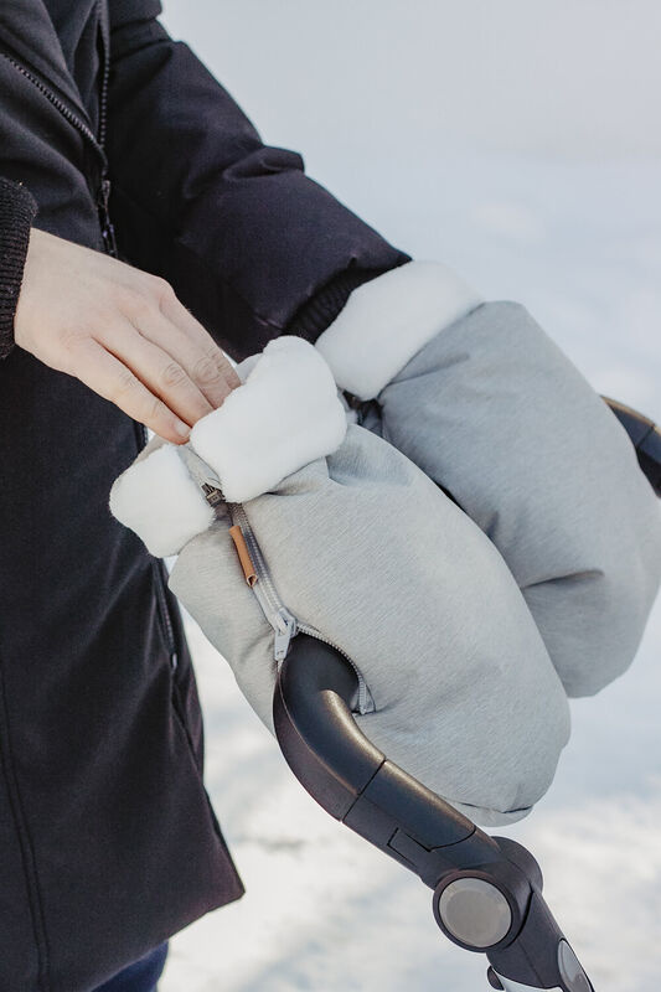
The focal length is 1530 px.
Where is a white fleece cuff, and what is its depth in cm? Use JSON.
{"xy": [392, 324], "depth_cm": 90.5}
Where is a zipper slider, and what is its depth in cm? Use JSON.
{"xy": [107, 217], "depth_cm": 95.5}
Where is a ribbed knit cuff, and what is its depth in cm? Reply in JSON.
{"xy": [329, 303], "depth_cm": 95.0}
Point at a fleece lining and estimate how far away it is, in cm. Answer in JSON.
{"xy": [236, 445], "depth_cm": 75.9}
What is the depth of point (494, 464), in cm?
86.4
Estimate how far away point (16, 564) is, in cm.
89.0
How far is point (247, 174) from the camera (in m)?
0.98
